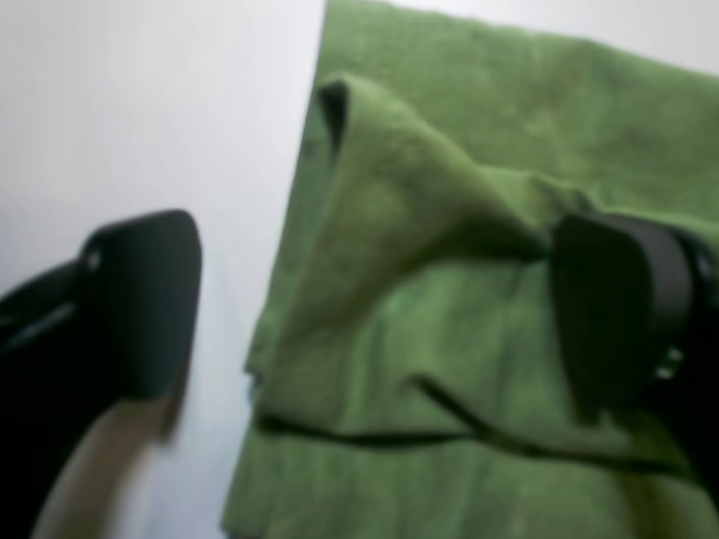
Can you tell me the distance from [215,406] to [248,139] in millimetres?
64

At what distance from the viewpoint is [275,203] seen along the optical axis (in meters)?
0.110

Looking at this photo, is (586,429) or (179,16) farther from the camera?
(179,16)

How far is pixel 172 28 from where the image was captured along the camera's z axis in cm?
11.6

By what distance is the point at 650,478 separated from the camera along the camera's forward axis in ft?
0.278

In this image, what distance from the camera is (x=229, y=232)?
110 mm

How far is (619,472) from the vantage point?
86mm

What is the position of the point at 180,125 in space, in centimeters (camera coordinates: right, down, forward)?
(-4.4, -3.5, 11.4)

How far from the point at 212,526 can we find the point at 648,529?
93mm

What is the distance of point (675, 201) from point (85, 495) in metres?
0.151

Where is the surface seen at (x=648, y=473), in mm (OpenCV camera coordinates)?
(56, 39, 85)

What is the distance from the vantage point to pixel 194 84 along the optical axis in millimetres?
115

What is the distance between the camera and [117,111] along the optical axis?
0.114 metres

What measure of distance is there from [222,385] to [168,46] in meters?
0.084

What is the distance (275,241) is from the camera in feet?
0.352

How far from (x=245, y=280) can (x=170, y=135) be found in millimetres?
42

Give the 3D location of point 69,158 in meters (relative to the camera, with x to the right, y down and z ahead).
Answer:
(-0.070, -0.027, 0.113)

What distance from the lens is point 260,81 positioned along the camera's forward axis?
115 millimetres
